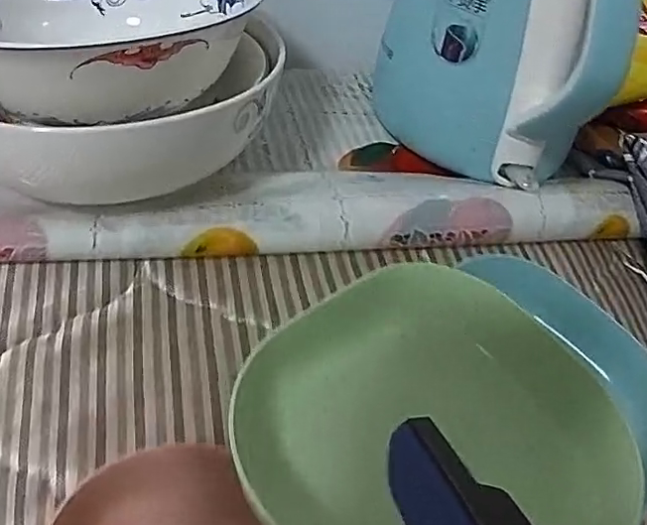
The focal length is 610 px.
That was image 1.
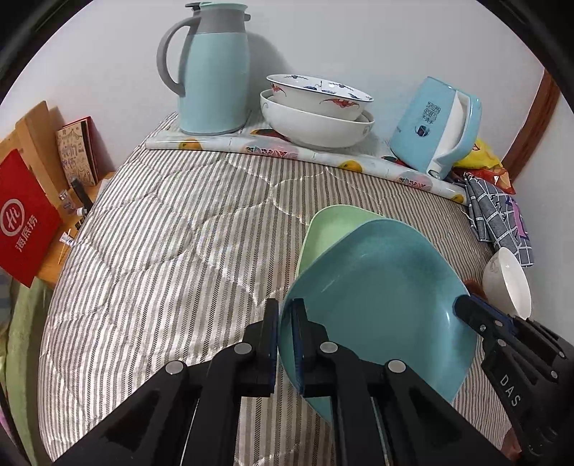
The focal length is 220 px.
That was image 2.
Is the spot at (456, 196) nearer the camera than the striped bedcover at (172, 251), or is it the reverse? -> The striped bedcover at (172, 251).
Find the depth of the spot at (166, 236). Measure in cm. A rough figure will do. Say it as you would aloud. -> Twenty-one centimetres.
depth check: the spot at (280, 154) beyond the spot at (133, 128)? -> No.
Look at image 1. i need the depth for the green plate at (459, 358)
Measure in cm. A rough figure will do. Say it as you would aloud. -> Twenty-four centimetres.
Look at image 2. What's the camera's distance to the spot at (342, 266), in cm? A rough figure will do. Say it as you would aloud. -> Fourteen centimetres.
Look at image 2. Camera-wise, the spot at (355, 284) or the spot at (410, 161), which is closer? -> The spot at (355, 284).
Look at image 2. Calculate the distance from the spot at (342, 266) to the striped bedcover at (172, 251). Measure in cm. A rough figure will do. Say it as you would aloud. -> Sixteen centimetres.
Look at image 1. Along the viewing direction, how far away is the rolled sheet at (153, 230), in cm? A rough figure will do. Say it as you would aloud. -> Twenty-eight centimetres.
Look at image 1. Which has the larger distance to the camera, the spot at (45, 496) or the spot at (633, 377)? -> The spot at (633, 377).
